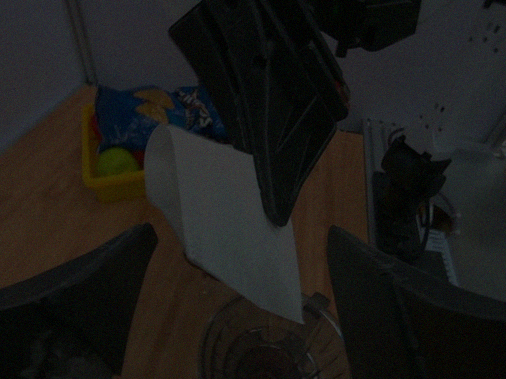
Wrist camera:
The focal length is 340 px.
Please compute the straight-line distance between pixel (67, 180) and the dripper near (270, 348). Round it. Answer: 20 in
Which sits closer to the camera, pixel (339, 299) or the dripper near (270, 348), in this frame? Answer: pixel (339, 299)
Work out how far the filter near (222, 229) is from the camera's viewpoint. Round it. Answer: 5 in
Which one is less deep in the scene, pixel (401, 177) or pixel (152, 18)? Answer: pixel (401, 177)
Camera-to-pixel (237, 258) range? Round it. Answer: 6 in
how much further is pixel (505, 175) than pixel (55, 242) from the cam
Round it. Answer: 9 in
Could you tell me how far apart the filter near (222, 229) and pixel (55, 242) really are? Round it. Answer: 19 in
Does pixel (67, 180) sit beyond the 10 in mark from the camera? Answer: yes
